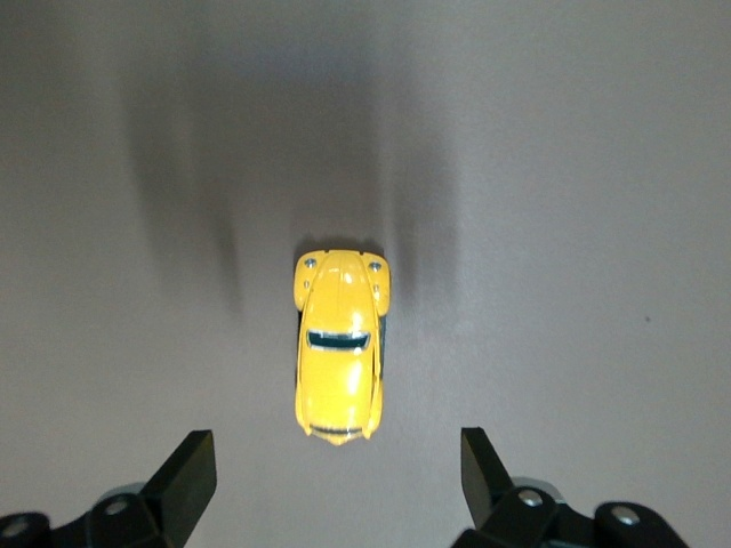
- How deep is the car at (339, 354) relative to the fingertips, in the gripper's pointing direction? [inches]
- 1.3in
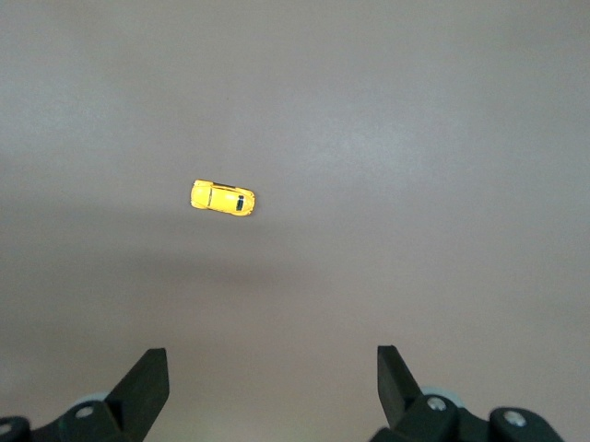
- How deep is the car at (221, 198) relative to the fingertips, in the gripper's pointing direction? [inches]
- 16.6in
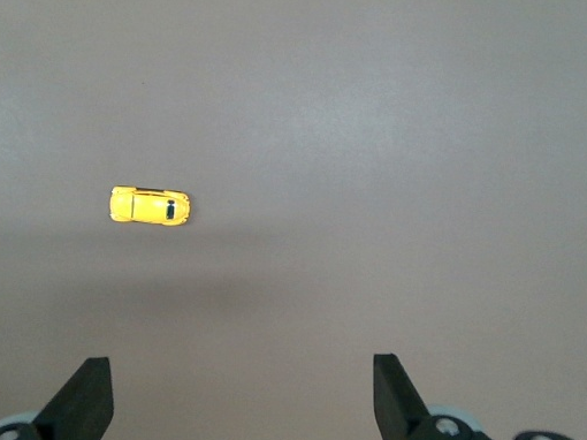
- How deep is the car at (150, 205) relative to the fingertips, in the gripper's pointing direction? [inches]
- 16.4in
